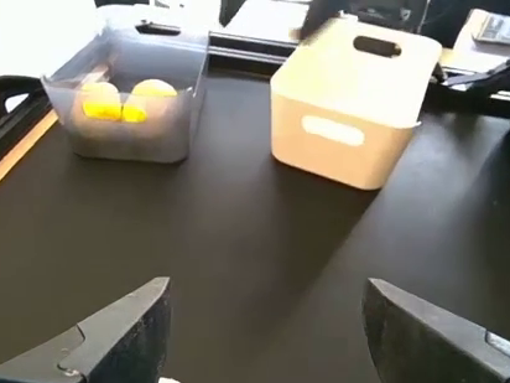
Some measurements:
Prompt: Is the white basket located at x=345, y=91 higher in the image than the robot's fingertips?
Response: yes

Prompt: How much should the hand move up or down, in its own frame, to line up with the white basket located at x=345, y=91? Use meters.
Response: up by 0.045 m

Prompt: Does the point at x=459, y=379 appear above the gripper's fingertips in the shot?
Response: no

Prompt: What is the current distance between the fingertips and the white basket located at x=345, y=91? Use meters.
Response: 0.432 m

